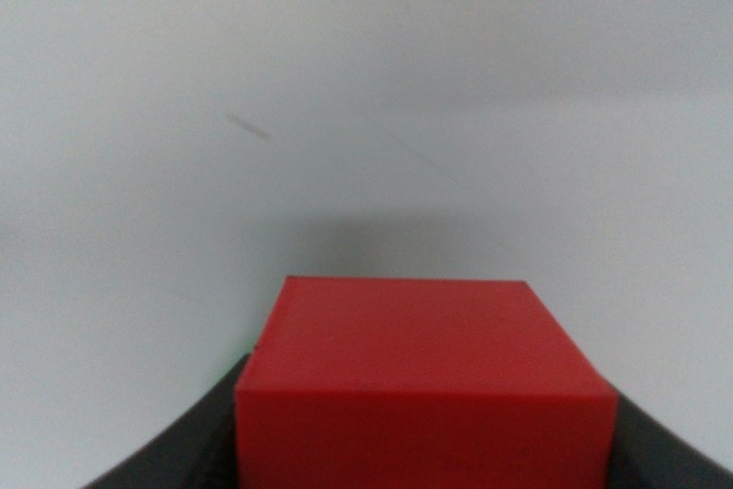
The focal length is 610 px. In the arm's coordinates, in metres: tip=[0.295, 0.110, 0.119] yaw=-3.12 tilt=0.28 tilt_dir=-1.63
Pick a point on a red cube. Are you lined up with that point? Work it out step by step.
Red cube: at (424, 381)
Going straight down, the gripper lands at: (400, 413)
Error right in the image ≈ 0.001 m
Error up in the image ≈ 0.016 m
Image right, in the arm's axes = (cos(yaw), sin(yaw)) = (cos(-3.12), sin(-3.12)) = (-1.000, -0.022)
Image up, in the arm's axes = (-sin(yaw), cos(yaw)) = (0.022, -1.000)
Move = error right × image right + error up × image up = 0.001 × (-1.000, -0.022) + 0.016 × (0.022, -1.000) = (-0.001, -0.016) m
Target = tip + move = (0.295, 0.110) + (-0.001, -0.016) = (0.294, 0.094) m
Length of the move = √((-0.001)² + (-0.016)²) = 0.016 m
Lined up (within 0.02 m)? 0.016 < 0.02, so yes
